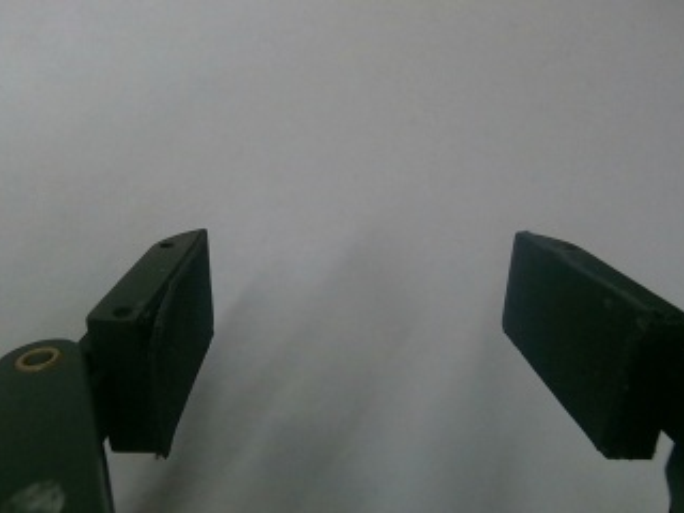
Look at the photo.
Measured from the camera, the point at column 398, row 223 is 148 mm away.
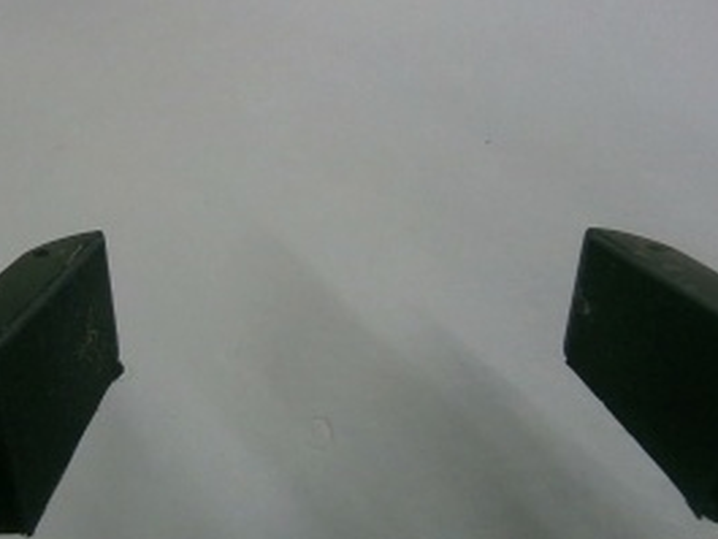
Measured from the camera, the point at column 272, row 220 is 159 mm away.
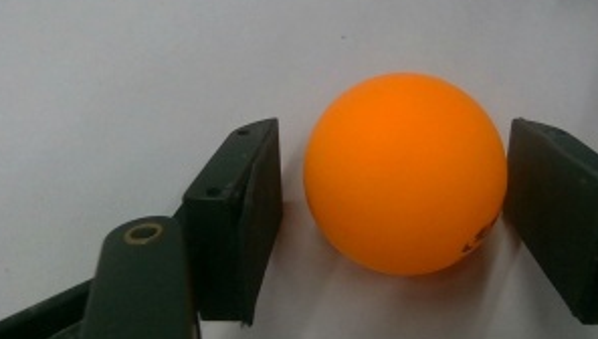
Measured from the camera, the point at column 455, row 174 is 70 mm away.
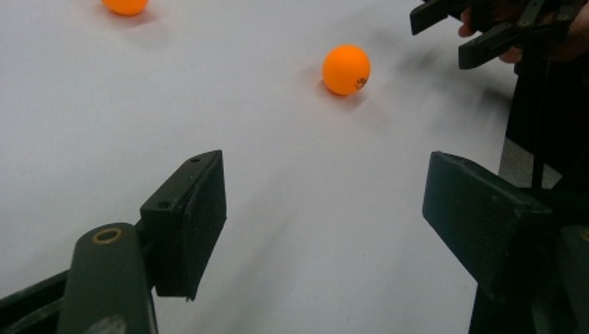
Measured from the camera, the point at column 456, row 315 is 171 mm away.
